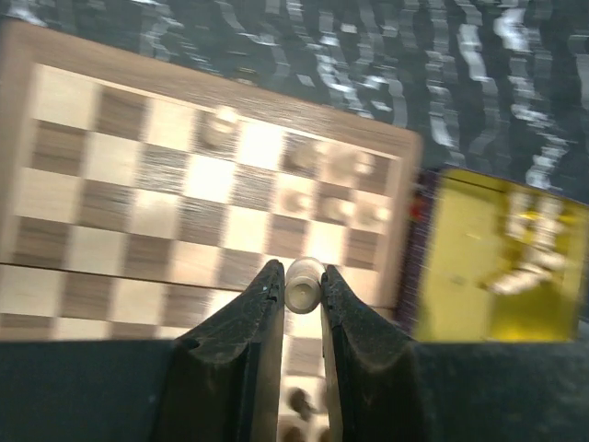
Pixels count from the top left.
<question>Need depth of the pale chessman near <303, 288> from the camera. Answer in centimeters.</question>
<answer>approximately 14.5 centimeters</answer>
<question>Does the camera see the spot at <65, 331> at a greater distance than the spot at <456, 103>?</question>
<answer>nope</answer>
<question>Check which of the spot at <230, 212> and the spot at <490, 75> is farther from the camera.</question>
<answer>the spot at <490, 75></answer>
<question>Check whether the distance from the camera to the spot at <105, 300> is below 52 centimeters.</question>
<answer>yep</answer>
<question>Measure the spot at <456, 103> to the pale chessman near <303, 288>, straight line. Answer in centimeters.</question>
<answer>approximately 29.0 centimeters</answer>
